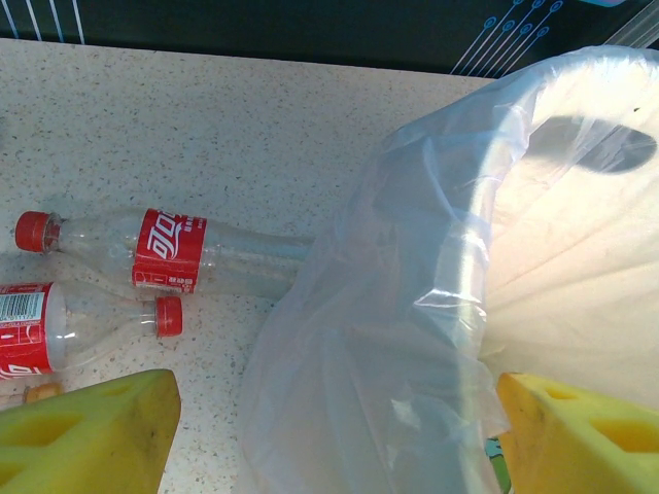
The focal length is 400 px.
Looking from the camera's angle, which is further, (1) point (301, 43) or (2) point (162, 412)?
(1) point (301, 43)

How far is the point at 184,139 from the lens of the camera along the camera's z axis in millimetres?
404

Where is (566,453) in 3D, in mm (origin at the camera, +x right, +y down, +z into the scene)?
(39, 34, 65)

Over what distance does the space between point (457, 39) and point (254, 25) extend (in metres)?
0.291

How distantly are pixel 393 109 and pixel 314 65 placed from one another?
0.118 metres

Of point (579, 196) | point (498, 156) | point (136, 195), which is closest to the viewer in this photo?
point (498, 156)

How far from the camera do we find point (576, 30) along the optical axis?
0.615 metres

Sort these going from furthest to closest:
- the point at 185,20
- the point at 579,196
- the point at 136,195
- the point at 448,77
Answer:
the point at 448,77
the point at 185,20
the point at 136,195
the point at 579,196

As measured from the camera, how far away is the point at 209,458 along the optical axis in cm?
30.2

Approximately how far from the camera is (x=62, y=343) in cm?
25.5

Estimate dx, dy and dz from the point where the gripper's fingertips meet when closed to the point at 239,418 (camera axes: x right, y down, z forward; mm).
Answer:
(-73, 104, 227)

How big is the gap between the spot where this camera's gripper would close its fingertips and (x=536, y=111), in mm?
112

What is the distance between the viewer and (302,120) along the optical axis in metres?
0.469

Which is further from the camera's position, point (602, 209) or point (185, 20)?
point (185, 20)

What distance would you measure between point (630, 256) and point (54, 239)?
0.388 meters

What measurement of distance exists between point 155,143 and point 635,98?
37.6cm

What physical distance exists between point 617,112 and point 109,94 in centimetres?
42.0

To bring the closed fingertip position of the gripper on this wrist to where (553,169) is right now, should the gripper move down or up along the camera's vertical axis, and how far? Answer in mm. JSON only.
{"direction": "up", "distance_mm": 72}

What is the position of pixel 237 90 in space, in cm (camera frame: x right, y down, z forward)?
(-10.4, -17.8, 45.3)

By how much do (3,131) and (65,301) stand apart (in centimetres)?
19.3

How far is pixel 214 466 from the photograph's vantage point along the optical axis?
301 mm

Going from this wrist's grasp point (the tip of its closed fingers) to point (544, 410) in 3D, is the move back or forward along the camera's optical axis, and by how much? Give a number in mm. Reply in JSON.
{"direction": "back", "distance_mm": 21}

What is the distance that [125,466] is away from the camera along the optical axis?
0.071 m

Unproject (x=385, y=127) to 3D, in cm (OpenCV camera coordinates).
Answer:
(7.2, -15.4, 51.5)

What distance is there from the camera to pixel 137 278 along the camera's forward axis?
0.978 feet

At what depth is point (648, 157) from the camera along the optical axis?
0.632 feet
